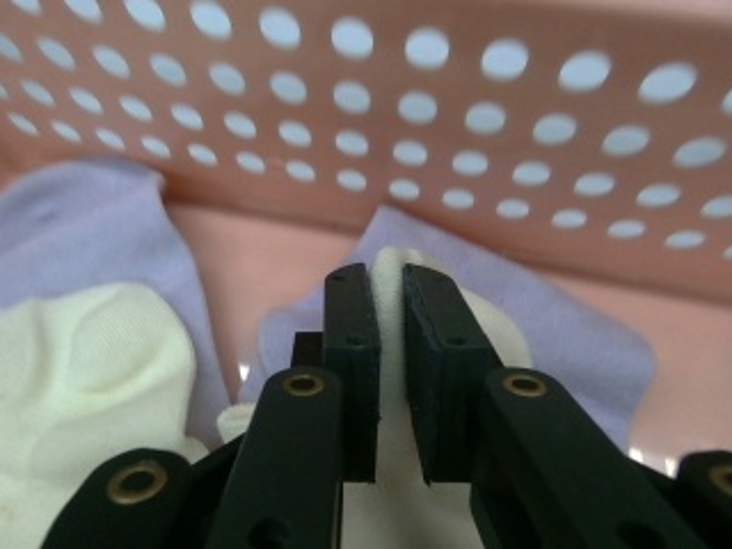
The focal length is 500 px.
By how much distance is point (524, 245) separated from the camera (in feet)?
0.49

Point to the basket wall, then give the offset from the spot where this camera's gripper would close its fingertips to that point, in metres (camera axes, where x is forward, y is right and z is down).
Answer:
(545, 126), offset (-0.003, 0.036, -0.040)

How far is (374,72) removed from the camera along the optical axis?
105 millimetres

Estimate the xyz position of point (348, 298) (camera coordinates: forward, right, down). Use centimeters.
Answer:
(9.3, -0.3, 0.5)

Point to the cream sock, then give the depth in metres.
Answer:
[51, 353], 0.119 metres

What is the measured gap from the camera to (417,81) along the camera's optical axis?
0.10 meters

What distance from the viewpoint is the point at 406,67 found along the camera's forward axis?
0.337 ft

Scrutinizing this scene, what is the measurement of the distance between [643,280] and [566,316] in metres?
0.04

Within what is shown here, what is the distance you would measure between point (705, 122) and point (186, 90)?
0.11 meters

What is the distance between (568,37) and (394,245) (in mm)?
61

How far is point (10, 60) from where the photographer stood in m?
0.12

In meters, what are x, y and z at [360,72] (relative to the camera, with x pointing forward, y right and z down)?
(0.106, -0.001, -0.043)

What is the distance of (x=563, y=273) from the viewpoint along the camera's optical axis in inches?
5.95

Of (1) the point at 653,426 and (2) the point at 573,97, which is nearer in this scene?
(2) the point at 573,97

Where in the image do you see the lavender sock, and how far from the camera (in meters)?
(76,229), 0.135 meters

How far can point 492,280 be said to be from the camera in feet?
0.45

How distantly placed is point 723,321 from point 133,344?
0.533ft

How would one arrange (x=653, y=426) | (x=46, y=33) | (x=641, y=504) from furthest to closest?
(x=653, y=426)
(x=46, y=33)
(x=641, y=504)

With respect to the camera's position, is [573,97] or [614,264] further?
[614,264]

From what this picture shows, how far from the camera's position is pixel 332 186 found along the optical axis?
14.3 centimetres
